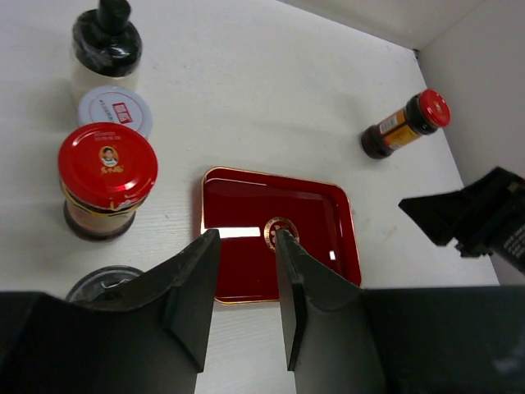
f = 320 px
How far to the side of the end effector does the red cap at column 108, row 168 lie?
9.8 centimeters left
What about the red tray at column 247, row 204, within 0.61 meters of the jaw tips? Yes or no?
yes
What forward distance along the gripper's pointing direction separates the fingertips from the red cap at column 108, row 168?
7.6 centimeters
